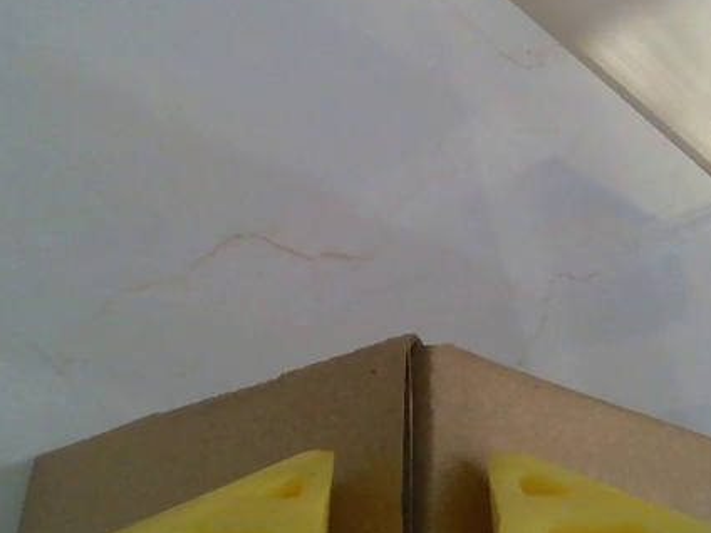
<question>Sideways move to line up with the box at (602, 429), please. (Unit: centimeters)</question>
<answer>3.5 right</answer>
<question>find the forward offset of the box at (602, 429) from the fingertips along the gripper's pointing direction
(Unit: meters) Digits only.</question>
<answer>0.023</answer>
